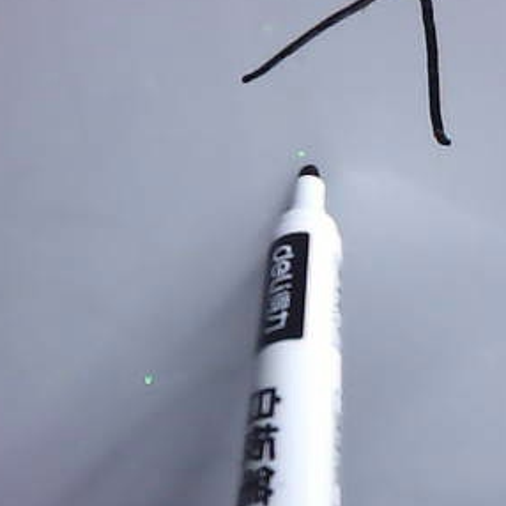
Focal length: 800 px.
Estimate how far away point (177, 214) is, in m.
0.190
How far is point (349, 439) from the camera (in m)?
0.195
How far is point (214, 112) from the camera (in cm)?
18.0
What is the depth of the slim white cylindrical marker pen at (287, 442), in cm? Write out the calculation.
Real size ~ 1.4 cm
Edges: (245, 437), (338, 449)
Size in the image = sqrt((338 - 245)**2 + (449 - 437)**2) = 94 px
Distance from the camera = focal length * real size / size in the image = 800 * 1.4 / 94 = 11.9 cm
